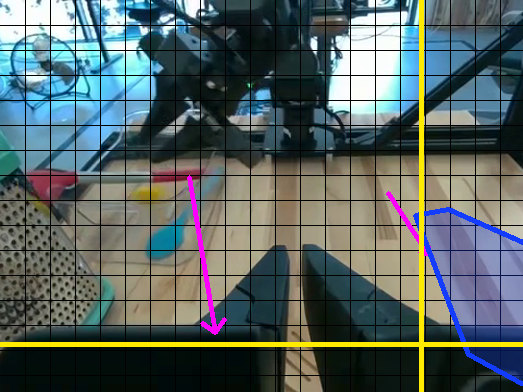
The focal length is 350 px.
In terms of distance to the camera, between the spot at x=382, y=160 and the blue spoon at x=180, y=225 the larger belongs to the spot at x=382, y=160.
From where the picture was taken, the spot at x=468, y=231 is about 45.4 centimeters away.
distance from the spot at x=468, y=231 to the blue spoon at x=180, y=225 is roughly 38.7 centimeters
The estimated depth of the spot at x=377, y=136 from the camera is 61.3 centimeters.
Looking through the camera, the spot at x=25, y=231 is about 29.5 centimeters away.
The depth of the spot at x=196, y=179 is 57.2 centimeters.
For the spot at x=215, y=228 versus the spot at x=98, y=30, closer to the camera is the spot at x=215, y=228.
